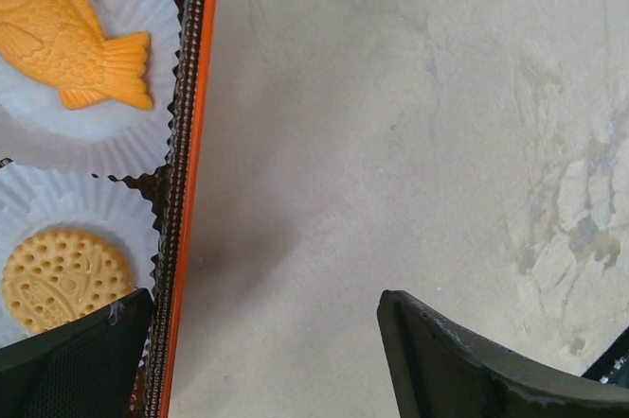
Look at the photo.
**Question:** Compute the depth of the round orange cookie located at [64, 271] in camera coordinates. In inches, please. Answer in a sentence.
**Answer:** The image puts the round orange cookie located at [64, 271] at a depth of 6.3 in.

**Question:** Forward distance along the gripper's pointing direction, fingertips to the fish-shaped orange cookie located at [45, 37]? In inches, please. Answer in a sentence.
**Answer:** Projected onto the approach axis, the distance from the fingertips to the fish-shaped orange cookie located at [45, 37] comes to 2.5 in.

**Question:** Checking alignment with the round orange cookie located at [64, 271]: does the arm go left or right? Answer in a sentence.
**Answer:** With the gripper as reference, the round orange cookie located at [64, 271] sits to the left.

**Question:** I'm aiming for the fish-shaped orange cookie located at [45, 37]: left or right from here? Answer in a sentence.
**Answer:** With the gripper as reference, the fish-shaped orange cookie located at [45, 37] sits to the left.

